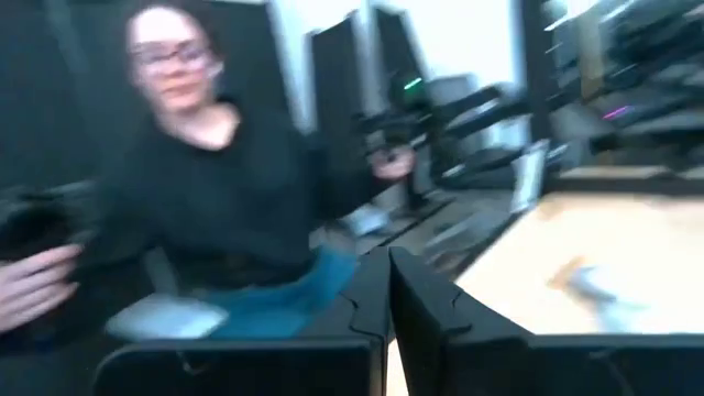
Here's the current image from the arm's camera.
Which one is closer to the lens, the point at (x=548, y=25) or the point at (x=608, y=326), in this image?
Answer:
point at (x=608, y=326)
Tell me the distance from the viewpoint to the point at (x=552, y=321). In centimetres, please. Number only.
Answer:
36.9
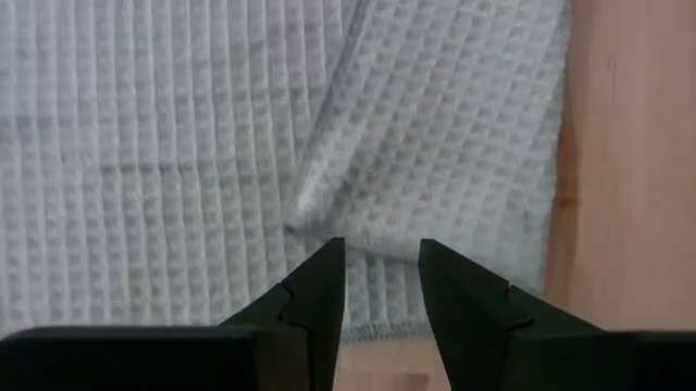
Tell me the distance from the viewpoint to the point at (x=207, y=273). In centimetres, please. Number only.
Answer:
13.8
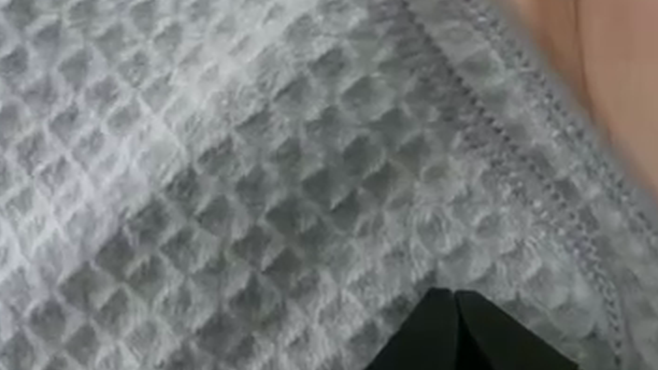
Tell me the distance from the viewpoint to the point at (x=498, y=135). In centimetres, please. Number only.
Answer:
10.9
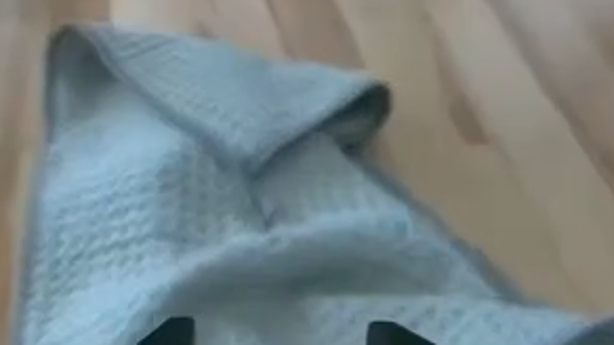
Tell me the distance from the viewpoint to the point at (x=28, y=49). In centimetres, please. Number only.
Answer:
35.8
